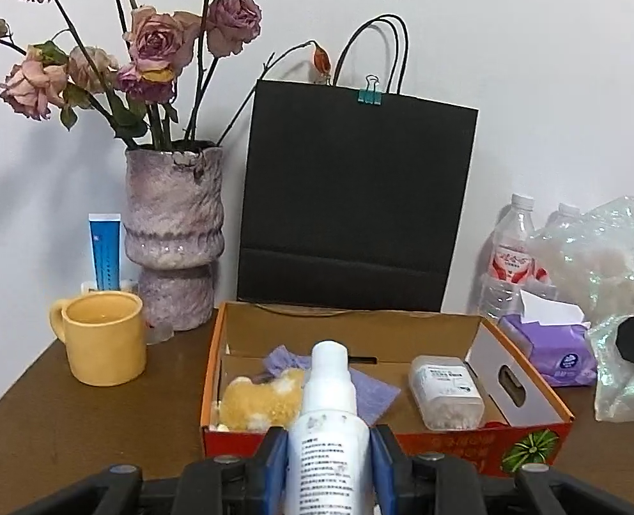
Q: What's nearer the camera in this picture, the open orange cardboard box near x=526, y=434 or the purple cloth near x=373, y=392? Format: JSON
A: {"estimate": "open orange cardboard box"}
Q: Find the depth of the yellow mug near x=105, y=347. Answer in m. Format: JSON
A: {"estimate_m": 0.470}
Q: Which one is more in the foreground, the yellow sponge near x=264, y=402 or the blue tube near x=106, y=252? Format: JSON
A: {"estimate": "yellow sponge"}
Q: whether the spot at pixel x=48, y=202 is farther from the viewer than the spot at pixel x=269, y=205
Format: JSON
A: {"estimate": true}
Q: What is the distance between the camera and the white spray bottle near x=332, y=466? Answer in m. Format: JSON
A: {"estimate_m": 0.124}
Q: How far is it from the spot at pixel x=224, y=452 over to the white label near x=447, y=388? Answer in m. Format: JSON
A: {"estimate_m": 0.247}
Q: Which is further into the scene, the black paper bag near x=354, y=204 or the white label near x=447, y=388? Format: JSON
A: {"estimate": "black paper bag"}
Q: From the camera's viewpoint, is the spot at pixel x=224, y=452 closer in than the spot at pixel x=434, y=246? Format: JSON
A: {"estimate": true}
